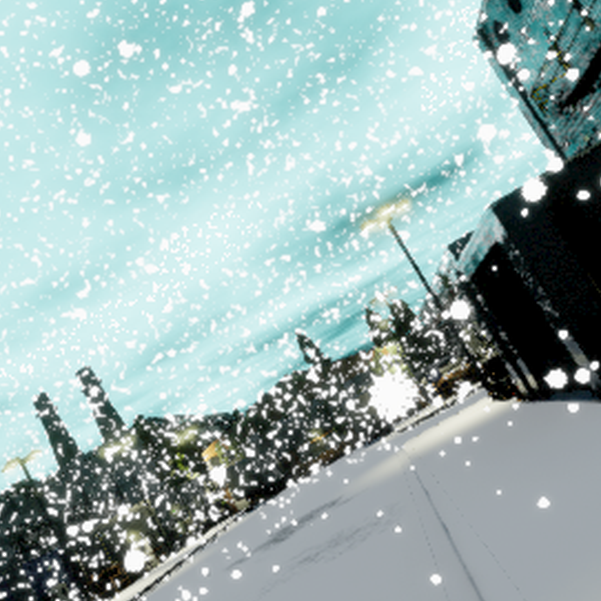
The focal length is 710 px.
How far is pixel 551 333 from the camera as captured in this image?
62.2 feet

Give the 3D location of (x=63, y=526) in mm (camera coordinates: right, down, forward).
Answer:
(-19104, 18270, 55119)

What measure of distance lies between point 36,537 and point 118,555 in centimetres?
655

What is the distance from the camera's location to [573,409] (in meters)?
12.0

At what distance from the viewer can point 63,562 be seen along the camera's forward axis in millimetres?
54551

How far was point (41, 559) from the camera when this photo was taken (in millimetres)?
51841

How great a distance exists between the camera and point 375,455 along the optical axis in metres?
43.3

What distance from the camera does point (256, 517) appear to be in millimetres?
48227

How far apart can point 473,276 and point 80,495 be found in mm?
52152

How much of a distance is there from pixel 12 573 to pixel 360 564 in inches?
1670

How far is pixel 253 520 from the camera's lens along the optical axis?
47.2m

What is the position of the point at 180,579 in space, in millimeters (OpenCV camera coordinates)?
(-5771, 13405, 32834)

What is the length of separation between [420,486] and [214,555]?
20.3 metres

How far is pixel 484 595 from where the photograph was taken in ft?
24.1

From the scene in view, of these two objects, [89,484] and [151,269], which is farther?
[89,484]

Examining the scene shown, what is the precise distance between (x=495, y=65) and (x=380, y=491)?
20.6 meters

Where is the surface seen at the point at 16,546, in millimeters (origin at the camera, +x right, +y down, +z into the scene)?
(-20854, 18144, 50146)

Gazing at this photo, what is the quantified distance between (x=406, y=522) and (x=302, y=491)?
34.2m

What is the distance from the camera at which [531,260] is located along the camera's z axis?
15.8 meters
